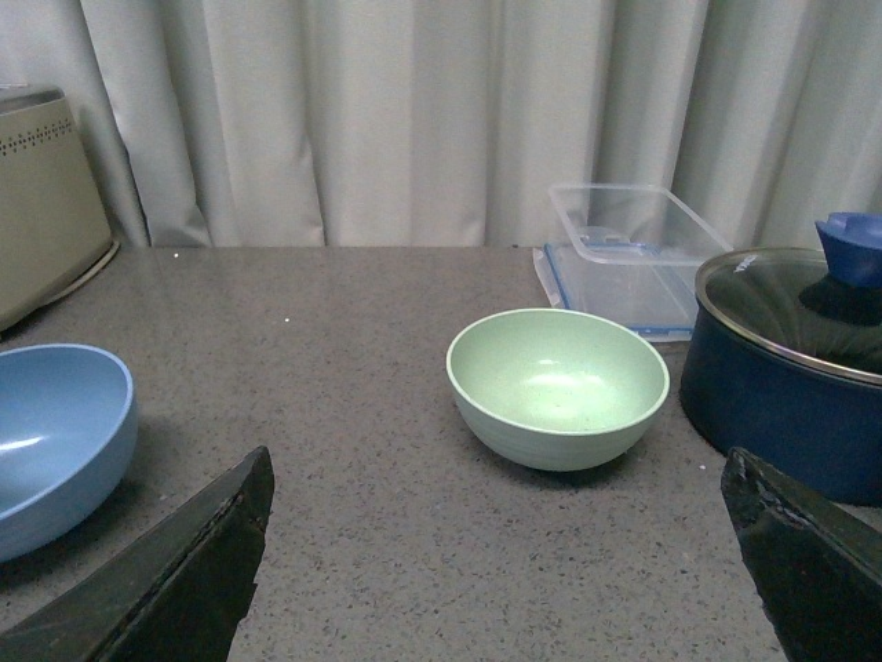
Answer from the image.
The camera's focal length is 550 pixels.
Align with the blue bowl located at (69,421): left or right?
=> Left
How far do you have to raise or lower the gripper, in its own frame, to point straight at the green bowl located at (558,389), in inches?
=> 6 inches down
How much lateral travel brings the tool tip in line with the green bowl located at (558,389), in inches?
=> 3 inches right
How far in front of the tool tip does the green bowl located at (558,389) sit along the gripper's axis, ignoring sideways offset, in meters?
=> 0.25 meters
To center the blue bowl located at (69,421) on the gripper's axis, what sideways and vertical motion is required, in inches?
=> 10 inches left, 6 inches down
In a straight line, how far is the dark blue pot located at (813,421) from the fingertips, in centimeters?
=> 28 centimeters
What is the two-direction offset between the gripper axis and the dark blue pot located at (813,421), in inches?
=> 8 inches right, 5 inches down
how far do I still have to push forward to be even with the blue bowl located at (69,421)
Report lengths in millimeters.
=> 211 millimeters
